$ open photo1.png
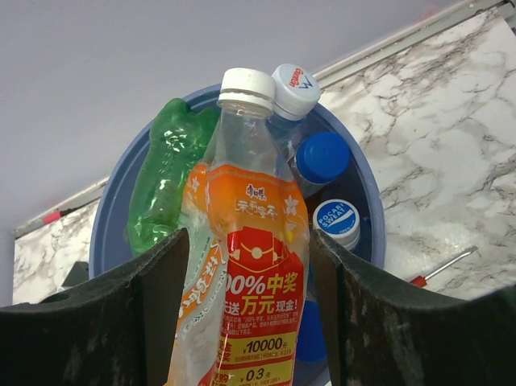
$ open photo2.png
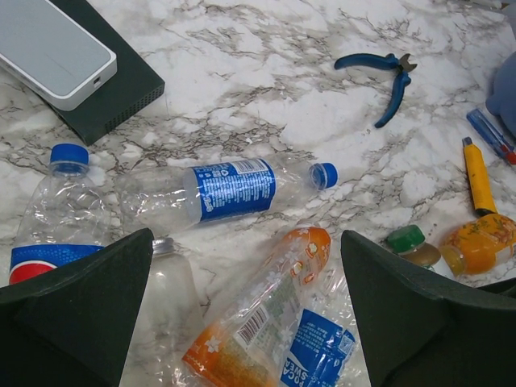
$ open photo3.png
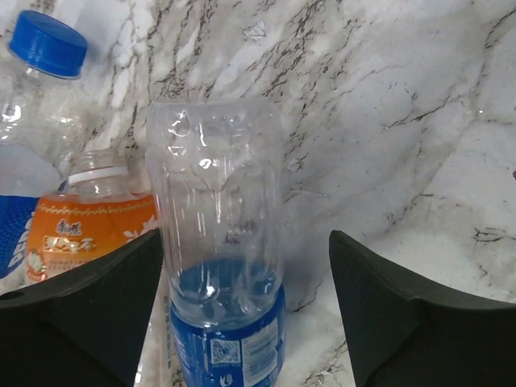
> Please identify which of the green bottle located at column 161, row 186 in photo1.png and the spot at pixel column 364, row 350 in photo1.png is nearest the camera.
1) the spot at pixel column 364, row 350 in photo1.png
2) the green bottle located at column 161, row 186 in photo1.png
1)
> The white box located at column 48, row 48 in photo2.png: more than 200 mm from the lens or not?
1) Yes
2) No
1)
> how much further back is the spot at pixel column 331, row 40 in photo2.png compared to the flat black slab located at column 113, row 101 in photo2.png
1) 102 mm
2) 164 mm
2)
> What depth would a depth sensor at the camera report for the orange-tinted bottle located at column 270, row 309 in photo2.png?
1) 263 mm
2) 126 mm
1)
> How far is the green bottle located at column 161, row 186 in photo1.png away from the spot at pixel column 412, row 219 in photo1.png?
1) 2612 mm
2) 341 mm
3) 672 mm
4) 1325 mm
2)
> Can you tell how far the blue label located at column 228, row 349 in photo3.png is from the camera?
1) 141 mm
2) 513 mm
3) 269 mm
1)
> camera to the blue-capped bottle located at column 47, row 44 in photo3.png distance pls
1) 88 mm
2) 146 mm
2)
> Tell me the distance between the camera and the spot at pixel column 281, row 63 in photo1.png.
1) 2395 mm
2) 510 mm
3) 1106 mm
2)
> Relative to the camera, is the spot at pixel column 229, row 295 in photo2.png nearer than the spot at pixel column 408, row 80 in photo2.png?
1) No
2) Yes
2)
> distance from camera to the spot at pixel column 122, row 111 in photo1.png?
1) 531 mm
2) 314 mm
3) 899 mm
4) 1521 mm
1)
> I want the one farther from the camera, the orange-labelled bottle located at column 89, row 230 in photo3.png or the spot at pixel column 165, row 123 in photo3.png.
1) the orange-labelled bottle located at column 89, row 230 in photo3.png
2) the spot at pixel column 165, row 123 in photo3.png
2)
